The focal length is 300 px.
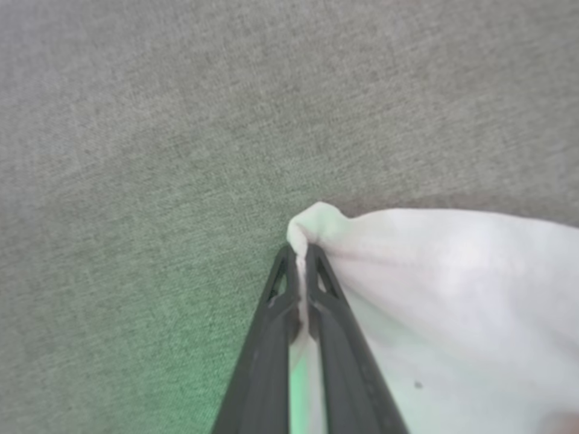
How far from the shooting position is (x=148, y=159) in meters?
0.101

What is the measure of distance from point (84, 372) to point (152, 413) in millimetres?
28

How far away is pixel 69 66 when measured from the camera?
10.2cm

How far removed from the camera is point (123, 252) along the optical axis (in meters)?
0.102

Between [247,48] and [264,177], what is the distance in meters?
0.045

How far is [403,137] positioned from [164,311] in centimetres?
10.0

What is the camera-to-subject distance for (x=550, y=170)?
0.314ft

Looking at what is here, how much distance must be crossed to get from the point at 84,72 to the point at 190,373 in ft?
0.365

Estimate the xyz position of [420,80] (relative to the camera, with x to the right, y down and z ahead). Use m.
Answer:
(0.045, -0.047, 0.097)

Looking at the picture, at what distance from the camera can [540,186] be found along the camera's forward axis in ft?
0.315

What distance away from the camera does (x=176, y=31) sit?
0.101 metres

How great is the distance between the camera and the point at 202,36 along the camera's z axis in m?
0.100

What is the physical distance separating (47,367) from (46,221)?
0.052m

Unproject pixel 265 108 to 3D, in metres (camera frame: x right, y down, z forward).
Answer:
(-0.009, -0.037, 0.099)

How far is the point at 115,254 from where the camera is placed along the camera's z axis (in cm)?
10.2

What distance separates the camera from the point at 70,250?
103 millimetres

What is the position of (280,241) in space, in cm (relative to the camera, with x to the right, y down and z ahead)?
(-0.3, 0.8, 9.9)

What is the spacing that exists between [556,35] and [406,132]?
0.226 feet
